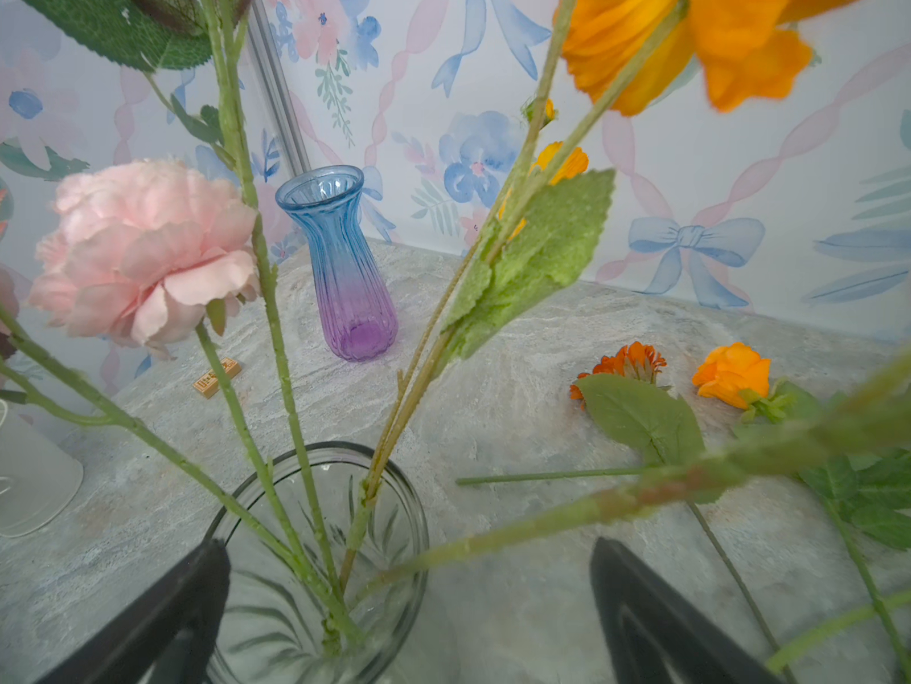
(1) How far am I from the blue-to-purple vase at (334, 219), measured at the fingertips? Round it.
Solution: 38 cm
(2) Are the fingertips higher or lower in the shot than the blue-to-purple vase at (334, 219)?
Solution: lower
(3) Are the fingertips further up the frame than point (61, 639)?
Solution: yes
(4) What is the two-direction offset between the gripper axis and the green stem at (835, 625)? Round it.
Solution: 31 cm to the right, 21 cm down
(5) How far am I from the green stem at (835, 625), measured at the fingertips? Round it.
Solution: 38 cm
